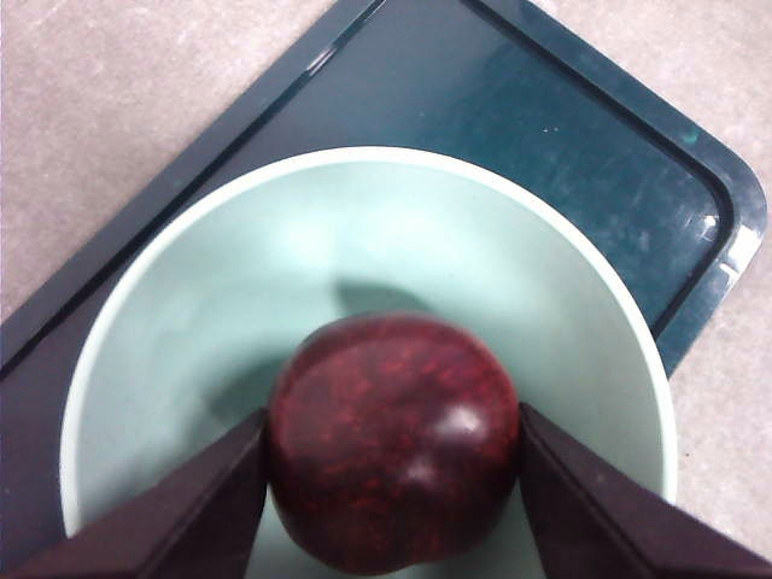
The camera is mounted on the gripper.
<question>Determine whether the gripper lies to the right or left of the green bowl at (182, 314) in image coordinates.</question>
<answer>right</answer>
<question>Tell me the move, in the camera's own directions (left/right, up/down, forward/back), that brings the green bowl at (182, 314) to where the plum at (395, 438) is.</question>
<answer>right by 0.049 m; down by 0.022 m; back by 0.028 m</answer>
